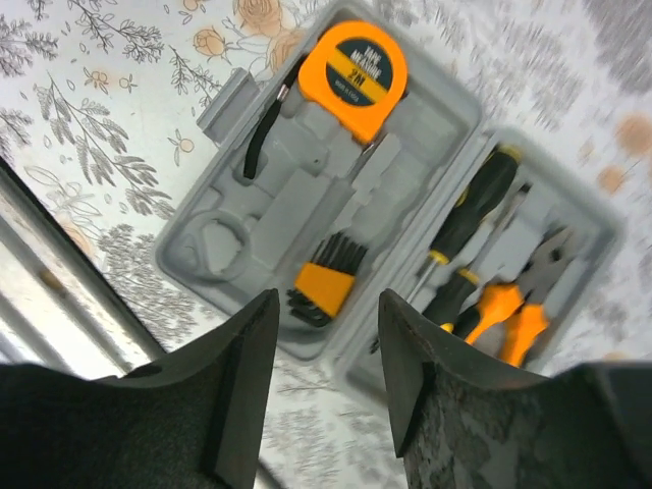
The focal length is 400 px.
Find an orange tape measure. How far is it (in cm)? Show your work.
Pixel: (354, 73)
Edge pixels: (316, 45), (396, 104)
Size in pixels = √((396 − 316)² + (104 − 45)²) = 99 px
Actual size ≈ 5.8 cm
Depth = focal length × actual size / size in pixels = 400 × 5.8 / 99 = 23.4 cm
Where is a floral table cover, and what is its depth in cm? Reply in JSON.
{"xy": [109, 80], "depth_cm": 24.1}
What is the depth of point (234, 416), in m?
0.087
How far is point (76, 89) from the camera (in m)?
0.239
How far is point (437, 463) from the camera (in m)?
0.073
